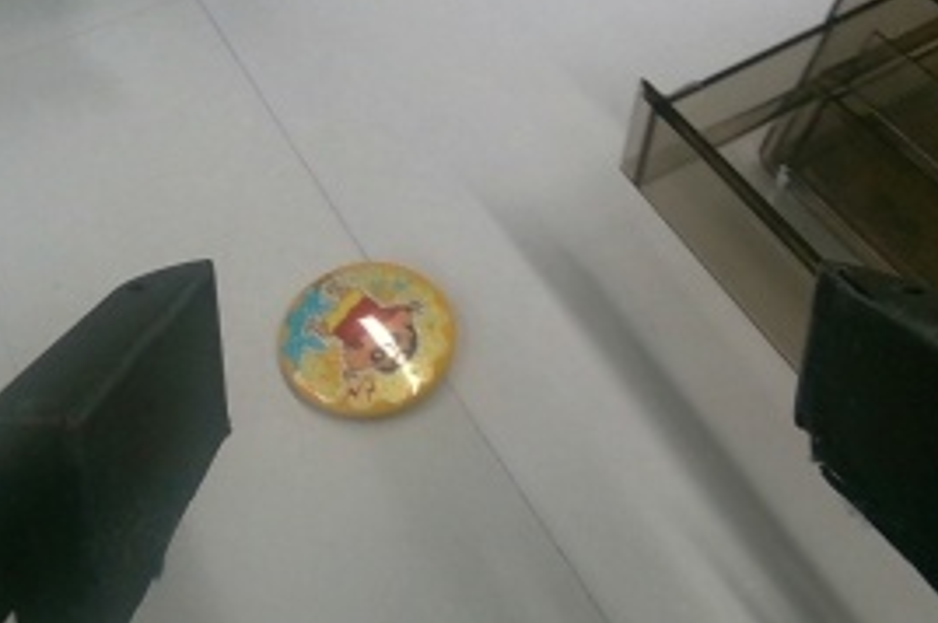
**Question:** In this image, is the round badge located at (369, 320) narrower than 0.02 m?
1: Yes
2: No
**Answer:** 2

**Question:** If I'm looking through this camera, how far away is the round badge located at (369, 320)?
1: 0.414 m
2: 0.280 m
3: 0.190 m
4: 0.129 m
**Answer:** 3

